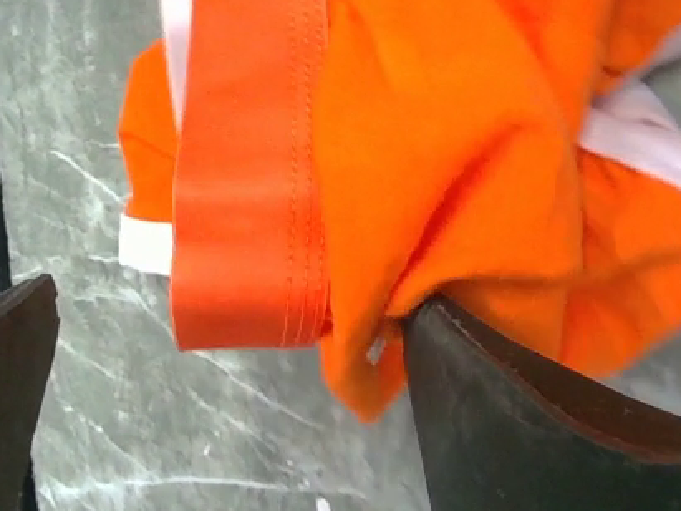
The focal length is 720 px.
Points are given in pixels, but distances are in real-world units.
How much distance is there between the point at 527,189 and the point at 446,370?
33 millimetres

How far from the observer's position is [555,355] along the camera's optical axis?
5.65 inches

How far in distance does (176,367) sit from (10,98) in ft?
0.406

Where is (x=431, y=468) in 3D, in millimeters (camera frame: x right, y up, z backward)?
(15, -36, -129)

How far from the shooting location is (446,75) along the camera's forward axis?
128 millimetres

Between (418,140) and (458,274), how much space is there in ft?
0.079

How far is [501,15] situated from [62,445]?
0.242 metres

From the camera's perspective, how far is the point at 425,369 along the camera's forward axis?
130 millimetres

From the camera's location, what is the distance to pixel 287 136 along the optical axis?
13.5 cm

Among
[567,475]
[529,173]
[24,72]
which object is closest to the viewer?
[567,475]

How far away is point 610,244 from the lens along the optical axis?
5.44 inches

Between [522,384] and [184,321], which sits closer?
[522,384]

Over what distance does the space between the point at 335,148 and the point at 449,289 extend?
0.107ft

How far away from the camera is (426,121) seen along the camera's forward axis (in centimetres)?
12.6

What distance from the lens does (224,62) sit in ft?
0.458

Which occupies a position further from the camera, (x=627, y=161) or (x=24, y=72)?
(x=24, y=72)

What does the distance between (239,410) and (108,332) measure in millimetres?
60

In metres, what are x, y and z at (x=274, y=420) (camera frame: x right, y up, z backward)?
(-0.023, -0.055, -0.242)

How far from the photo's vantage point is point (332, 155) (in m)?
0.129

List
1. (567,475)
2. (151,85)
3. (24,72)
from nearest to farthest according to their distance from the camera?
(567,475) → (151,85) → (24,72)

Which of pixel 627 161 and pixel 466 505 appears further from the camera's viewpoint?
pixel 627 161

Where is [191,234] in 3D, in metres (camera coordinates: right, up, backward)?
(-0.029, 0.004, -0.135)

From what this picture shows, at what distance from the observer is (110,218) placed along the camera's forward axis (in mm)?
256
